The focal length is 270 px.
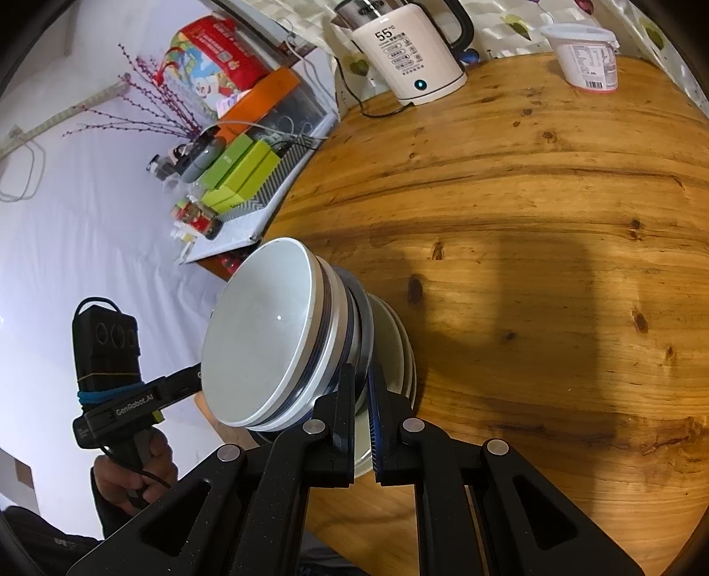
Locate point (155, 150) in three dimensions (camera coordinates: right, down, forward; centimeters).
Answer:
(-83.9, -63.4, 79.1)

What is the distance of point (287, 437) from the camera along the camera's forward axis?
0.071m

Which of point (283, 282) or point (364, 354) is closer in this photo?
point (364, 354)

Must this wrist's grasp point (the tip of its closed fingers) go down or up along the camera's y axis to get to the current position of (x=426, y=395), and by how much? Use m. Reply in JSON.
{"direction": "down", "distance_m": 0.026}

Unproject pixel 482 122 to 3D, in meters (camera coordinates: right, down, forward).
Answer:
(0.160, -0.222, 0.258)

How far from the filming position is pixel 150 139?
76.3cm

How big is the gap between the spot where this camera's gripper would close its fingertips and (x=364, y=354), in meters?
0.012

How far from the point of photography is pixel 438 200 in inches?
9.58

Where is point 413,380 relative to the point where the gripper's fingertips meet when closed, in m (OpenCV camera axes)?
(0.036, 0.014, 0.035)

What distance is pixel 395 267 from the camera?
9.41 inches

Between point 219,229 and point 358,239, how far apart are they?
2.009 feet

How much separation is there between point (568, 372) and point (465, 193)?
0.589ft

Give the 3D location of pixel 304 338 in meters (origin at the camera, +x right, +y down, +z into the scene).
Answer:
(-0.020, 0.015, 0.109)

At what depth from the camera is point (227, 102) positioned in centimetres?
52.3

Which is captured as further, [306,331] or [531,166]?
[531,166]

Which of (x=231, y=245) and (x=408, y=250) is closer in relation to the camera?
(x=408, y=250)

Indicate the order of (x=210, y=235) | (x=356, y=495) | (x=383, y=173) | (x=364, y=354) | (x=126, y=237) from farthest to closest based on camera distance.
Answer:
(x=126, y=237), (x=210, y=235), (x=383, y=173), (x=356, y=495), (x=364, y=354)

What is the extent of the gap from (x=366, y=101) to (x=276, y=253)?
60.9cm

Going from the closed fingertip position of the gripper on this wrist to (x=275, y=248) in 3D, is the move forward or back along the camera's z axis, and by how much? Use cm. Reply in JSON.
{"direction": "forward", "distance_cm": 2.7}

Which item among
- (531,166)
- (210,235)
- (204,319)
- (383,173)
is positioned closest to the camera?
(531,166)

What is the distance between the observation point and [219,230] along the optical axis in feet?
2.372

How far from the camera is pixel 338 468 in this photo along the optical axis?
6.5cm

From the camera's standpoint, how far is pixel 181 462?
3.089ft

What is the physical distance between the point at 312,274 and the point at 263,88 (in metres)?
0.668

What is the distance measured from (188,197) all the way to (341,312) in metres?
0.995

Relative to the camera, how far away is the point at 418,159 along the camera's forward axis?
29.3 centimetres

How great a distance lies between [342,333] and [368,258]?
0.512ft
